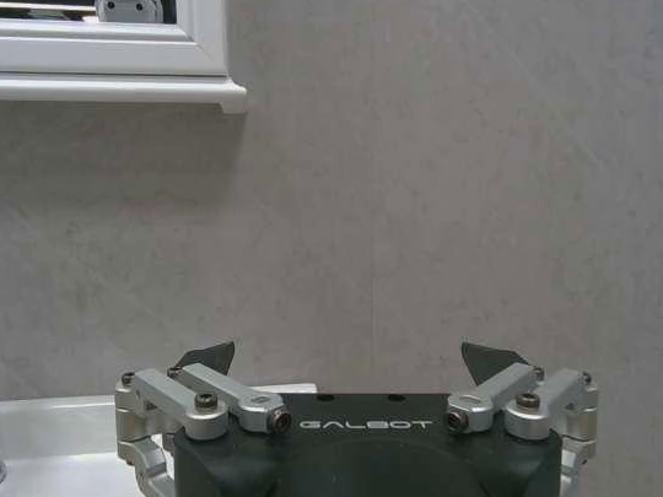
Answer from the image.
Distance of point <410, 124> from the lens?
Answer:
Roughly 0.632 m.
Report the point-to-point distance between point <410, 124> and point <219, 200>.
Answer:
I get 0.271 m.
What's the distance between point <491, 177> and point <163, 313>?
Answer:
About 0.479 m, straight-line.
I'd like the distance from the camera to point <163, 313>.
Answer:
0.618 m.
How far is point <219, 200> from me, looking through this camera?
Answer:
The depth is 0.607 m.
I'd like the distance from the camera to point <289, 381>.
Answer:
Somewhere near 0.660 m.
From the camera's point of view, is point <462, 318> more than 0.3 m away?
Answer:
yes
